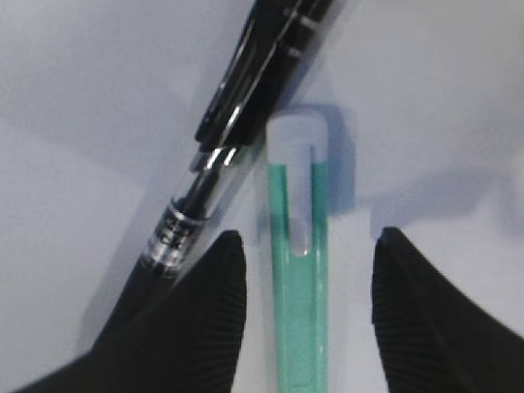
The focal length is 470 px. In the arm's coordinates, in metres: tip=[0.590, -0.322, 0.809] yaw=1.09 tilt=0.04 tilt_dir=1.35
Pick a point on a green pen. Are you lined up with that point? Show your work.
Green pen: at (298, 250)
Going straight down, the gripper lands at: (306, 240)
Gap right in the image ≈ -0.002 m
Gap up in the image ≈ -0.003 m
Image right, in the arm's axes = (cos(yaw), sin(yaw)) = (cos(1.09), sin(1.09)) = (0.462, 0.887)
Image up, in the arm's axes = (-sin(yaw), cos(yaw)) = (-0.887, 0.462)
Move = gap right × image right + gap up × image up = -0.002 × (0.462, 0.887) + (-0.003) × (-0.887, 0.462) = (0.002, -0.003) m
Goal = tip + move = (0.590, -0.322) + (0.002, -0.003) = (0.592, -0.325) m
Distance to move = √(0.002² + (-0.003)²) = 0.004 m
Lined up (within 0.02 m)? 0.004 < 0.02, so yes
